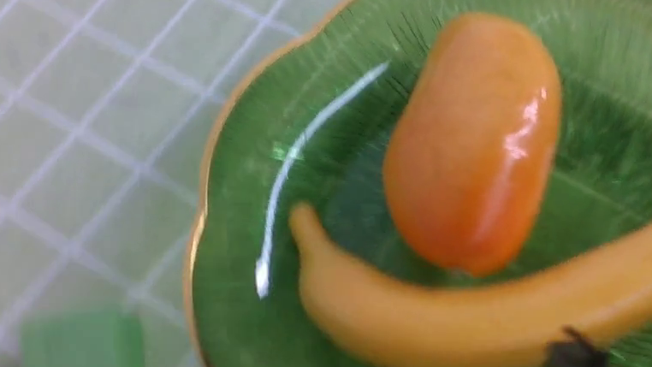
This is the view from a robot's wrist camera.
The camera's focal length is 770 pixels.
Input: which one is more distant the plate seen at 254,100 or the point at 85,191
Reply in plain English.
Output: The point at 85,191 lies farther out.
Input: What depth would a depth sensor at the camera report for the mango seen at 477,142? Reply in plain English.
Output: Estimated at 10.6 inches.
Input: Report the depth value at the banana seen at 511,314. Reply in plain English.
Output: Somewhere near 10.5 inches.
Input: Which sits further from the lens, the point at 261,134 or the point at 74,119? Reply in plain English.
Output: The point at 74,119 is further.
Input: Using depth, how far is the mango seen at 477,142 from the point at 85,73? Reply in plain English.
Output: Estimated: 8.9 inches.
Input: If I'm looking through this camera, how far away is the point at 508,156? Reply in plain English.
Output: Maybe 10.5 inches.
